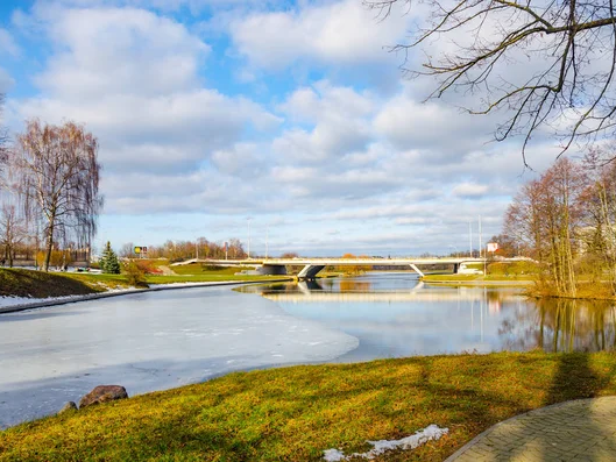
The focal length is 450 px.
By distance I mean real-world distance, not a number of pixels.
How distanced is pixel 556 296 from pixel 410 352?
25.9m

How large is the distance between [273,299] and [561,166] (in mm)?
22459

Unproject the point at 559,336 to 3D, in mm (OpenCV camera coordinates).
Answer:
(9017, 3802, 16261)

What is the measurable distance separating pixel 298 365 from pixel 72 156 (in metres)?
33.7

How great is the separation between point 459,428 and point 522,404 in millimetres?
1510

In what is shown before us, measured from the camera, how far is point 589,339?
15.6 meters

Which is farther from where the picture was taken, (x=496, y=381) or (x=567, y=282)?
(x=567, y=282)

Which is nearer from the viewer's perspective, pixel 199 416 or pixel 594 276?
pixel 199 416

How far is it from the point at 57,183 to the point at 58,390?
3195cm

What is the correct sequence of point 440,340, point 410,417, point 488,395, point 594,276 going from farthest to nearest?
point 594,276, point 440,340, point 488,395, point 410,417

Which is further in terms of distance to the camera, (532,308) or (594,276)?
(594,276)

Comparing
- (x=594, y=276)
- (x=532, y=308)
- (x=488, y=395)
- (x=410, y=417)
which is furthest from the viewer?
(x=594, y=276)

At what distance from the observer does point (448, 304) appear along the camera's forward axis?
2942cm

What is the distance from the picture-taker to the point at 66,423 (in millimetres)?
5640

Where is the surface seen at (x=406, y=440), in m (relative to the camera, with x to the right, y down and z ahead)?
(1.03, 2.17, 4.70)

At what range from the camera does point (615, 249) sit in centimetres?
2812

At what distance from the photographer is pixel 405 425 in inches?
200

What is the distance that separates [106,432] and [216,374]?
446cm

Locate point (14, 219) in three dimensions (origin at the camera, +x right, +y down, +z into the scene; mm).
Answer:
(-26486, -1044, 40871)

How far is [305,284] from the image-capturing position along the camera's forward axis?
70.5 metres

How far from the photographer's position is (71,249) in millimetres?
38129

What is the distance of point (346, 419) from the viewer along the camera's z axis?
17.4 ft

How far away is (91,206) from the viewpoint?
37.1 meters
